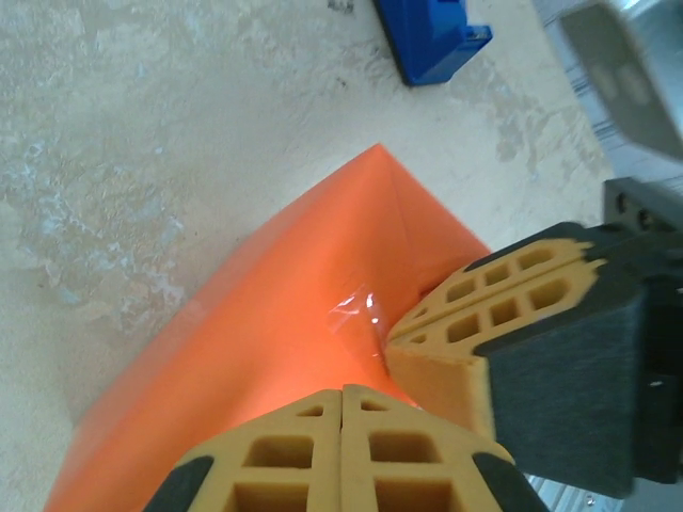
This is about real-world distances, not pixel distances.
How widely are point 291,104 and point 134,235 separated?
15.1 centimetres

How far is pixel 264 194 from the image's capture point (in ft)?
0.950

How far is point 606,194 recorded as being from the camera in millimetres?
145

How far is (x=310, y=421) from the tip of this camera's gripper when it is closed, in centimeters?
2.0

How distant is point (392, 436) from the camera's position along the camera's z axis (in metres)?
0.071

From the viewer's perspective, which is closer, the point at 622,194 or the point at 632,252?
the point at 632,252

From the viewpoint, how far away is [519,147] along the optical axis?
463mm

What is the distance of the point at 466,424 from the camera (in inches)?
4.30

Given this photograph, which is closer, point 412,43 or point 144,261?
point 144,261

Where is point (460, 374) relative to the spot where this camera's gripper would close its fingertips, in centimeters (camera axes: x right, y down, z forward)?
(3.0, -0.4, 0.9)

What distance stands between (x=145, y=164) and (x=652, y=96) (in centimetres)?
24.7

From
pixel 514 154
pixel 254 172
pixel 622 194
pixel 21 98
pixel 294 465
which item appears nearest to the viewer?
pixel 294 465

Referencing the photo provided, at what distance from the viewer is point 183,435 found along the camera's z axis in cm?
9.8

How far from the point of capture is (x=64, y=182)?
0.227 meters

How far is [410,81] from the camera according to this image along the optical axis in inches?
14.79

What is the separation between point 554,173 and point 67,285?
499mm

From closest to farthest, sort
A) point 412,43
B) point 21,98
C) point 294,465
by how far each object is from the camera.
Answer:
1. point 294,465
2. point 21,98
3. point 412,43

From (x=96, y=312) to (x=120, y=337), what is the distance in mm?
19

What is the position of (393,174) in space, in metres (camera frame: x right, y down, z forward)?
(0.021, -0.029, 0.153)

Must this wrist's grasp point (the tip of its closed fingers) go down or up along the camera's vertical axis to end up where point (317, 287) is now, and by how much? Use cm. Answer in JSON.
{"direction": "up", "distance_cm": 2.4}

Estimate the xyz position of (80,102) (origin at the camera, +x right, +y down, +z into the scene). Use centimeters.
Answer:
(-14.8, -8.7, 23.8)

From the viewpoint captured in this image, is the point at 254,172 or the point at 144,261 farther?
the point at 254,172

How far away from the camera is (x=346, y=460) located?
62mm

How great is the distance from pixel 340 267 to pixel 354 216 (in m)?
0.020

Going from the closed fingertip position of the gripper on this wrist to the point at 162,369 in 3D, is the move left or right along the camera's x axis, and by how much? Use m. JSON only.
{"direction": "left", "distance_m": 0.046}

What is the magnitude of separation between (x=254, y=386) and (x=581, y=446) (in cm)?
8.3

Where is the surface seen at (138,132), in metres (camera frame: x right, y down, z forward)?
(-0.121, -0.074, 0.252)
